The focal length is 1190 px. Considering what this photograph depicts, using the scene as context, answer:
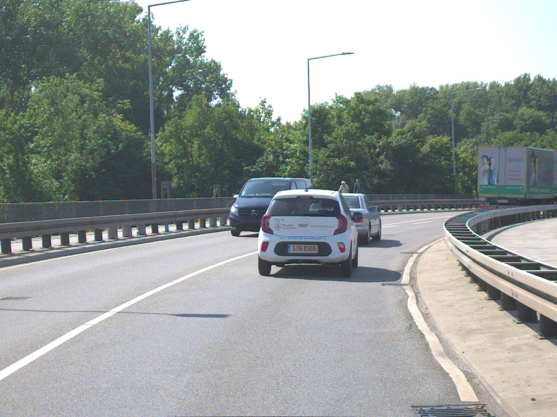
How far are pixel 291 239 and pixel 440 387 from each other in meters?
10.8

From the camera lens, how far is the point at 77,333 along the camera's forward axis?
1201 cm

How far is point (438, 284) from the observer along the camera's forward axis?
17.9m

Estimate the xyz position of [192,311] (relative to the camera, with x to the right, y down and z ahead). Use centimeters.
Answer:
(-103, 123, 1431)

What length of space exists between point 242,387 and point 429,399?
1392 mm

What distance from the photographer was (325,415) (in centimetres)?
792

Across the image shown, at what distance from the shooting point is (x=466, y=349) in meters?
10.9

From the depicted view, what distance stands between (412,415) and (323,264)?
1185 cm

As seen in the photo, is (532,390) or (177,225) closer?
(532,390)

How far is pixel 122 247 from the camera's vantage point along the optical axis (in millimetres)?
28854

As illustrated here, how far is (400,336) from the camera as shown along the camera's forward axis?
12342 millimetres

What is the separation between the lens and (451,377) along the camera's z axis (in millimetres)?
9374

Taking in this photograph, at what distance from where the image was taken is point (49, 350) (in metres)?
10.8

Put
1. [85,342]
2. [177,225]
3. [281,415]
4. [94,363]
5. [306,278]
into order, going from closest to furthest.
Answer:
[281,415], [94,363], [85,342], [306,278], [177,225]

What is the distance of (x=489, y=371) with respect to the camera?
9.47 metres

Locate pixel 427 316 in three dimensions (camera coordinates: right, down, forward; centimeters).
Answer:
(173, 125, 1389)

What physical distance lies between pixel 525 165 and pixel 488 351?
5122 centimetres

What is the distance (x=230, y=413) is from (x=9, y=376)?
2309 mm

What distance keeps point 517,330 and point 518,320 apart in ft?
1.99

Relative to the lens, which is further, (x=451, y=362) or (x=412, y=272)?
(x=412, y=272)

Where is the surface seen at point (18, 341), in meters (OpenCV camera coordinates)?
(-2.51, 1.28, 11.48)

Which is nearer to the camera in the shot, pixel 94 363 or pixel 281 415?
pixel 281 415

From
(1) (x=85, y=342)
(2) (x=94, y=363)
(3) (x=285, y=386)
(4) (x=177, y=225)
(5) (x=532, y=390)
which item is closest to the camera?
(5) (x=532, y=390)
